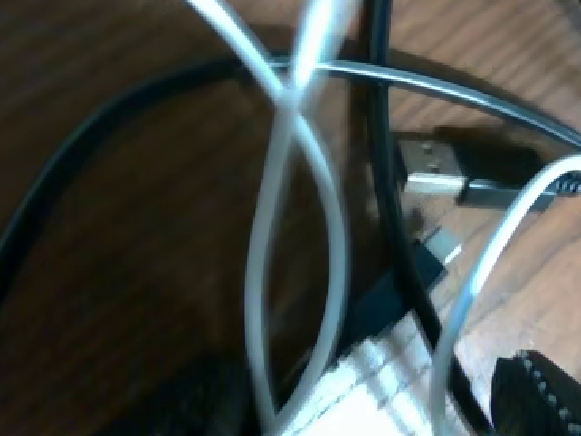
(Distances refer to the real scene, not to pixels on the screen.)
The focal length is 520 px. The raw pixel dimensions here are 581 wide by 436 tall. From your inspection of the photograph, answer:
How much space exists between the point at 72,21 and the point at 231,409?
73 millimetres

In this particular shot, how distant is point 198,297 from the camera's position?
0.099 metres

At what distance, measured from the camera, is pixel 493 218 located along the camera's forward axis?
0.117 metres

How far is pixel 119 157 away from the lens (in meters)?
0.093

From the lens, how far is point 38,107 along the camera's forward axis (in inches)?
3.48

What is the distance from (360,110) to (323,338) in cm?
4.7

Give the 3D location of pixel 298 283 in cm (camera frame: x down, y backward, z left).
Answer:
(1.3, -10.4, -0.2)

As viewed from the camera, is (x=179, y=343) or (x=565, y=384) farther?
(x=179, y=343)

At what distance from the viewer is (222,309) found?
0.331 ft

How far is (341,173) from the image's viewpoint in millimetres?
104

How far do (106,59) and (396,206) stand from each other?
0.058 metres

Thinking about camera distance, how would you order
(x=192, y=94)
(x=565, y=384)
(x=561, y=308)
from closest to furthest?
(x=565, y=384)
(x=192, y=94)
(x=561, y=308)

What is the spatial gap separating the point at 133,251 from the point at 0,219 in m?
0.020

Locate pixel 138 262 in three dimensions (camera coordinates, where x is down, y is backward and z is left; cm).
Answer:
(0.8, -9.6, 2.6)

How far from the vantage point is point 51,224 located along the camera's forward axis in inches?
3.58

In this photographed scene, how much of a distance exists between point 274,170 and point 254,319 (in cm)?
2.9

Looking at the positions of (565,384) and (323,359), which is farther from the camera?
(323,359)

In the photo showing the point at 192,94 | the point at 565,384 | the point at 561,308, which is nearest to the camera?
the point at 565,384

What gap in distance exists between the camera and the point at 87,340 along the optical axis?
0.312 feet

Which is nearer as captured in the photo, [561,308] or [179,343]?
[179,343]

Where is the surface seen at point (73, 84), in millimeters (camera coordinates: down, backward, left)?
(-22, -89, 35)

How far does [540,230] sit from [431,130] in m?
0.041

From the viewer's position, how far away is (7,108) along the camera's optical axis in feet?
0.286
